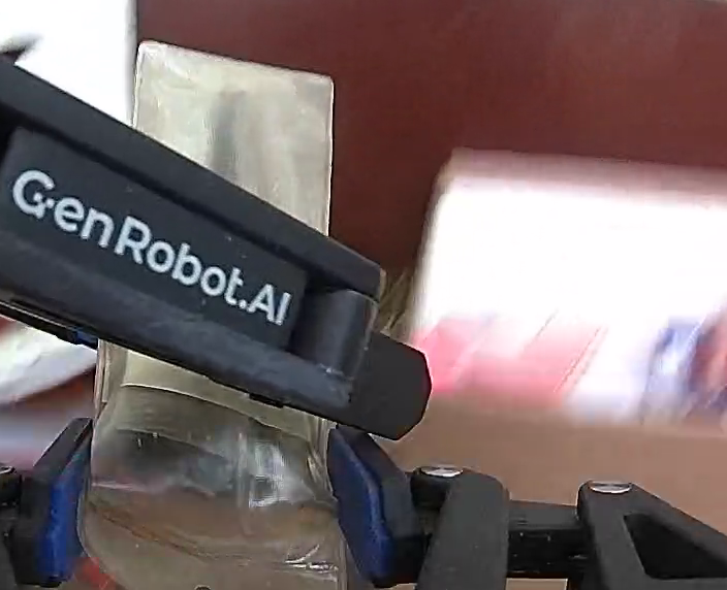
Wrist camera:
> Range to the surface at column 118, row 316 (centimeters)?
6.9 cm.
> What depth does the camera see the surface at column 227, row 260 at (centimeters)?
7.7 cm.
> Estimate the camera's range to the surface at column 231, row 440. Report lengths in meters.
0.123 m.
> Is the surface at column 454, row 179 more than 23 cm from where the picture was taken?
Yep.
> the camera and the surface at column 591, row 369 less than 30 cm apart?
Nope.
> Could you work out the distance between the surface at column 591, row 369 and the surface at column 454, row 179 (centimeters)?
14.9 cm.
